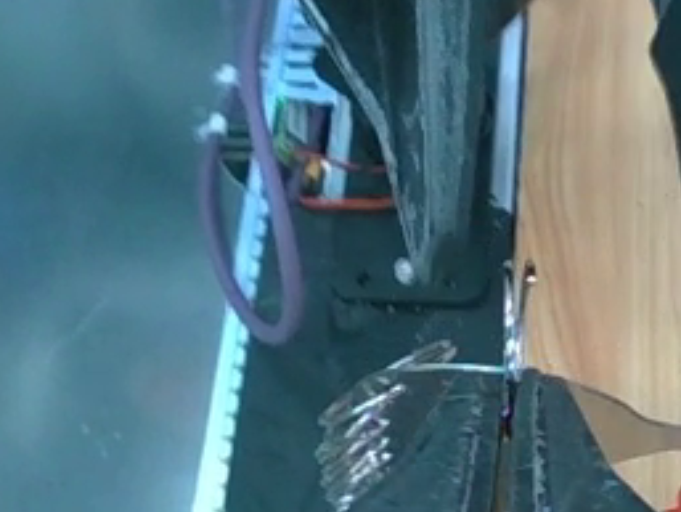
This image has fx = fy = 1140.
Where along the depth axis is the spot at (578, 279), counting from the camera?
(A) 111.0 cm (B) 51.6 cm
(B)

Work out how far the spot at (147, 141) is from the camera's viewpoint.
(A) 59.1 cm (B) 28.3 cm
(A)

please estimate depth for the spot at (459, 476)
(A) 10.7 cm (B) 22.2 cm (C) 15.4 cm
(A)

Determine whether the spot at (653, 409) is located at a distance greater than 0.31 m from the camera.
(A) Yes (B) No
(A)

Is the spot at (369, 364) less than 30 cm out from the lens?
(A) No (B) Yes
(A)

